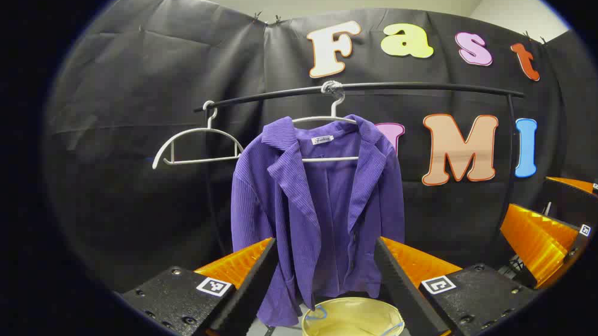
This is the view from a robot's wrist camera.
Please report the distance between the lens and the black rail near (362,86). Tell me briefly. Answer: Roughly 35.6 cm from the viewpoint.
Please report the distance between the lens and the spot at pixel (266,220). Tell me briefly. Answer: Roughly 34.5 cm from the viewpoint.
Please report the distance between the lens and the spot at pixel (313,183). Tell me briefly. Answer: Roughly 41.6 cm from the viewpoint.
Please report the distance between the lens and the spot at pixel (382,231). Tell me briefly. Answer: Roughly 40.6 cm from the viewpoint.
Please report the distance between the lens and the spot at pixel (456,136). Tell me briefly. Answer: Roughly 51.8 cm from the viewpoint.
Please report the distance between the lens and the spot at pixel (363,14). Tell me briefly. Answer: Roughly 60.6 cm from the viewpoint.
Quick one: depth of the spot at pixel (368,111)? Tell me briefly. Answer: Depth: 67.2 cm.
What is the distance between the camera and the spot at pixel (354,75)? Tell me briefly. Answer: Maybe 68.5 cm.
